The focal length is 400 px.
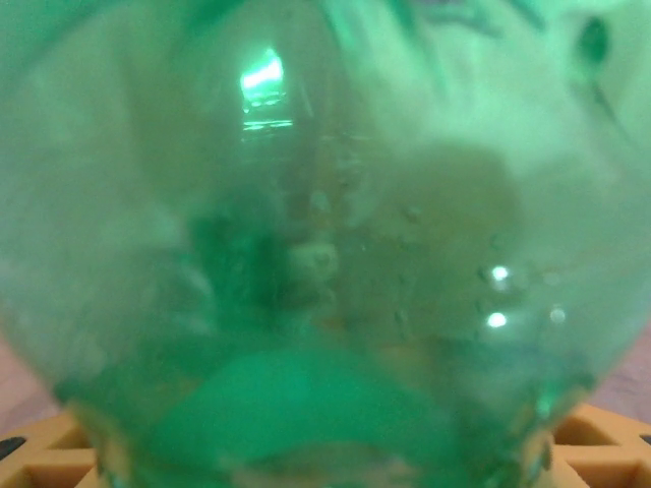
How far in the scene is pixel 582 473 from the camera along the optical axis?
0.191ft

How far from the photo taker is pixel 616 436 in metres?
0.062

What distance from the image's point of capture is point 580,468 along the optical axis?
0.190 ft
